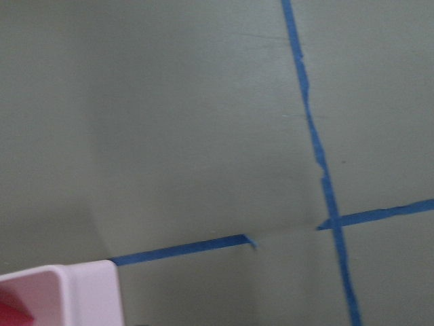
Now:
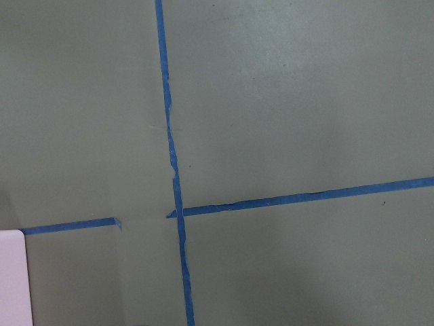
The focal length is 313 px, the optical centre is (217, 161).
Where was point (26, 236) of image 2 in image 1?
[118, 267]
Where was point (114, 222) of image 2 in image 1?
[244, 240]
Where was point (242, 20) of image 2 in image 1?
out of view
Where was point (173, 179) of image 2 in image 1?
[321, 180]
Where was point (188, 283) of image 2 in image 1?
[359, 315]
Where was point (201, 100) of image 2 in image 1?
[347, 80]
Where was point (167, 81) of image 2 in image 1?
[300, 58]
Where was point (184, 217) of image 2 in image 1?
[342, 228]
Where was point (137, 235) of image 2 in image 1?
[279, 255]
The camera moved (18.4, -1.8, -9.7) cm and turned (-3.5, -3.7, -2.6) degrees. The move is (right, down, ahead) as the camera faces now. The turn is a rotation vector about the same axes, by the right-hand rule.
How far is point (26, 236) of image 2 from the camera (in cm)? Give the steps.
Match in image 1: (118, 267)
Lens distortion: small
Corrected for the turn = (118, 267) rotated by (3.5, 3.7, 2.6) degrees = (137, 240)
Parallax in x = 137 - 26 = 111 px
Pixels from centre = 137 - 217 = -80 px
Depth = (focal length * move right - pixels from centre * move ahead) / parallax = (313 * 18.4 - (-80) * (-9.7)) / 111 = (5759.2 - 776) / 111 = 4983.2 / 111 = 44.9 cm
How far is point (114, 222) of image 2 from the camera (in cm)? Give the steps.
Match in image 1: (244, 240)
Lens distortion: small
Corrected for the turn = (244, 240) rotated by (3.5, 3.7, 2.6) degrees = (261, 222)
Parallax in x = 261 - 114 = 147 px
Pixels from centre = 261 - 217 = 44 px
Depth = (focal length * move right - pixels from centre * move ahead) / parallax = (313 * 18.4 - 44 * (-9.7)) / 147 = (5759.2 - (-426.8)) / 147 = 6186 / 147 = 42.1 cm
